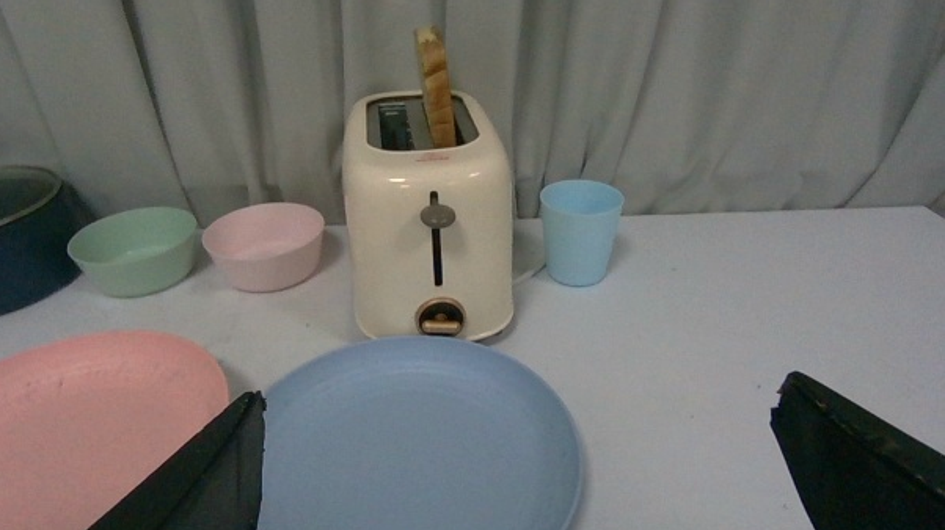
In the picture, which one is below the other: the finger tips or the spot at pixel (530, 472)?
The spot at pixel (530, 472)

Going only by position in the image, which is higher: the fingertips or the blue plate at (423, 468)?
The fingertips

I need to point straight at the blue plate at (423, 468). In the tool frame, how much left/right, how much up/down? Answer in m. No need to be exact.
Left by 0.02 meters and down by 0.26 meters

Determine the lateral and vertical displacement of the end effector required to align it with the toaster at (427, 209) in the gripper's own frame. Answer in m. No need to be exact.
Left by 0.02 meters and down by 0.12 meters

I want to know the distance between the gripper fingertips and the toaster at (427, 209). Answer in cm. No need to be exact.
About 34 centimeters

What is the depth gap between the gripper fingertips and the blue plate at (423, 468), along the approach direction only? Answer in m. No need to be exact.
About 0.21 meters

